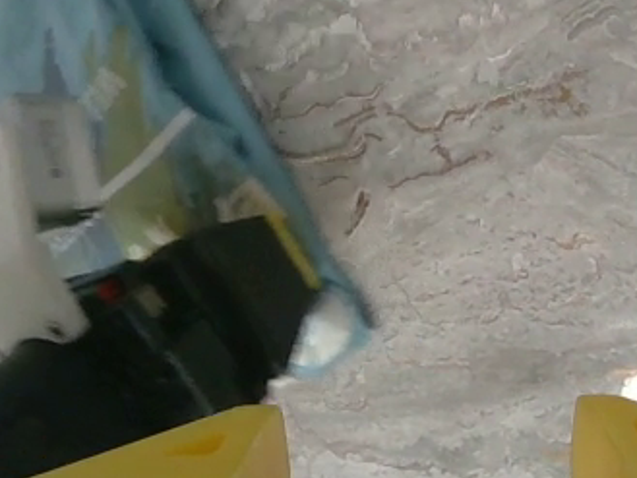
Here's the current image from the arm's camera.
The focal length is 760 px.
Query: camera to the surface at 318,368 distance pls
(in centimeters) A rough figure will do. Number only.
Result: 35
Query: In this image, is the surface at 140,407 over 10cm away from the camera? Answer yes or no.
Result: Yes.
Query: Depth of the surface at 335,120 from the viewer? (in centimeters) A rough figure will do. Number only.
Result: 29
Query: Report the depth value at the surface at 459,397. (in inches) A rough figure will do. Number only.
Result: 12
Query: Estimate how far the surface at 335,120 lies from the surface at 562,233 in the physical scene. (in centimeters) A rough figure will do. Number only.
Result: 10
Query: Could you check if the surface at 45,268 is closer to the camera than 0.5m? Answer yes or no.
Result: Yes.
